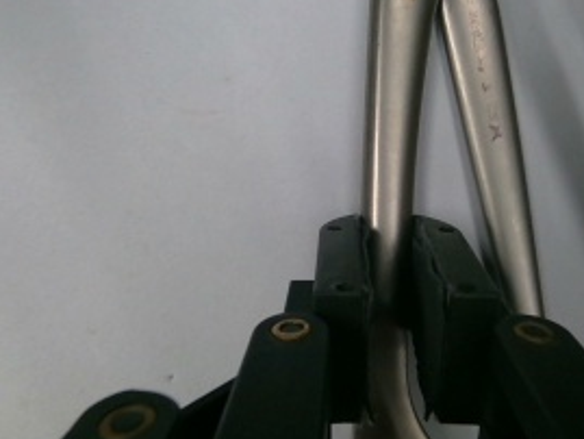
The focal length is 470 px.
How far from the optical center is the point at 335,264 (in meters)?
0.077

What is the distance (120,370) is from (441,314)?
82 millimetres

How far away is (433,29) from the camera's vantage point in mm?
105

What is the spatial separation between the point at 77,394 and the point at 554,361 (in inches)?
4.22

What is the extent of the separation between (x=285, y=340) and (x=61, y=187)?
0.259 feet

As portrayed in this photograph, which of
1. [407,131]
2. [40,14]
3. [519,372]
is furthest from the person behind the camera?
[40,14]

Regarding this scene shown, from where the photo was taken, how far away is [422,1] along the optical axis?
0.334 feet

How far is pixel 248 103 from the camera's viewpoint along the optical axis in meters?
0.112

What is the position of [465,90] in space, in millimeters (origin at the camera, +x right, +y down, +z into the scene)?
(39, -29, 102)

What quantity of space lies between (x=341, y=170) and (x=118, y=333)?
6.6 centimetres

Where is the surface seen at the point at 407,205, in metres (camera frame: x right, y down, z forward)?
(0.022, -0.003, 0.088)

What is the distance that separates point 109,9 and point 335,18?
5.4 centimetres

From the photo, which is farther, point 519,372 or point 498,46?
point 498,46

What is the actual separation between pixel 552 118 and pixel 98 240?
11.0cm

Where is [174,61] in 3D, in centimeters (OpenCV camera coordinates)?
(-2.7, -3.7, 11.4)

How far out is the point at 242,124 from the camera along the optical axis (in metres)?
0.112

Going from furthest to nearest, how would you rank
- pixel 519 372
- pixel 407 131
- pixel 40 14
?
1. pixel 40 14
2. pixel 407 131
3. pixel 519 372

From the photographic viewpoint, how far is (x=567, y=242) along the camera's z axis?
10.2 centimetres

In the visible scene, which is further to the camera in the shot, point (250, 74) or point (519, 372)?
point (250, 74)

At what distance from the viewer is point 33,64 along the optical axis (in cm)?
11.9

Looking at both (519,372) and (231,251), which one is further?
(231,251)

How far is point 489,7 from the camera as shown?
101 millimetres

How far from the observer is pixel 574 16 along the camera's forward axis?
101 mm
